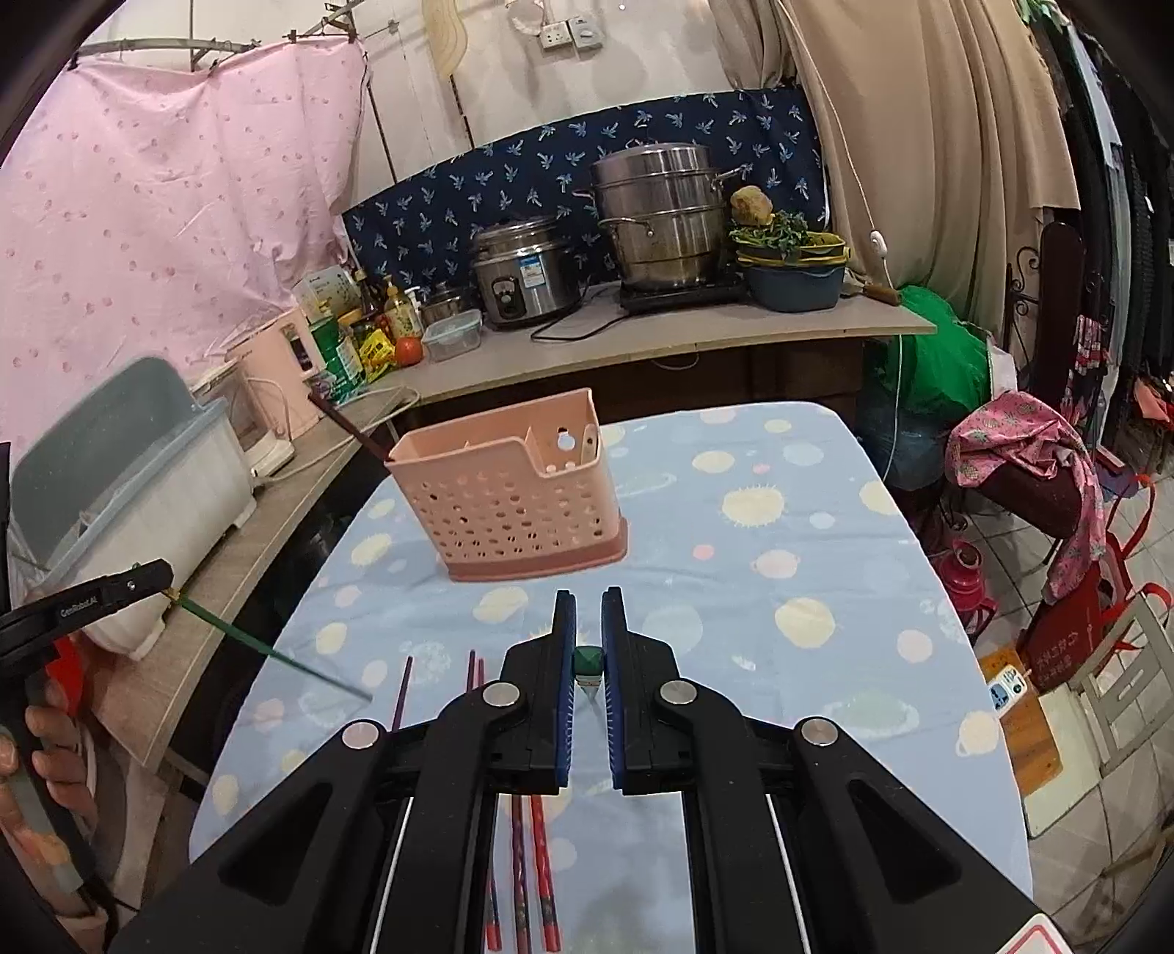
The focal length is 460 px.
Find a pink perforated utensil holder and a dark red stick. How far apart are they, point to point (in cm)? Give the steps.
Pink perforated utensil holder: pixel (511, 492), depth ≈ 37.2 cm
Dark red stick: pixel (401, 700), depth ≈ 34.0 cm
Offset across the image ≈ 20.5 cm
Depth offset = 37.2 − 34.0 = 3.2 cm
Total distance = √(offset across the image² + depth offset²) = √(20.5² + 3.2²) = 20.7 cm
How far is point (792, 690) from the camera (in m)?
0.268
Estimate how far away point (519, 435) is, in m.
0.410
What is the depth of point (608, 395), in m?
0.910
